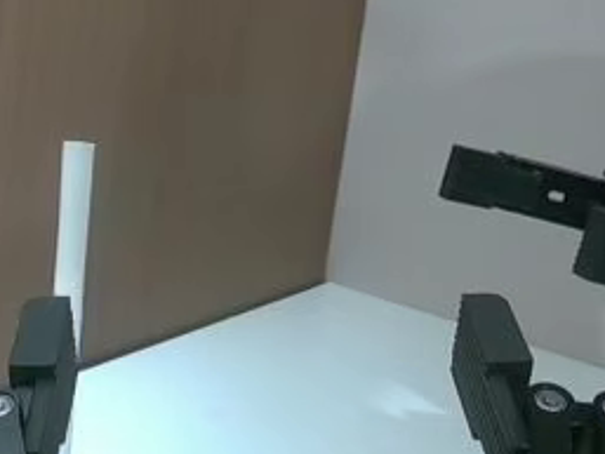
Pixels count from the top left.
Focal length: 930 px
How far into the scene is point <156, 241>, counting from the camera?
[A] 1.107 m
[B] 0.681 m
B
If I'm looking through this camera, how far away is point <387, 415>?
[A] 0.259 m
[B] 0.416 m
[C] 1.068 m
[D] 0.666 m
D
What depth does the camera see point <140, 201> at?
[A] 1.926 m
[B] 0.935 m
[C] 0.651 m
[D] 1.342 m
C
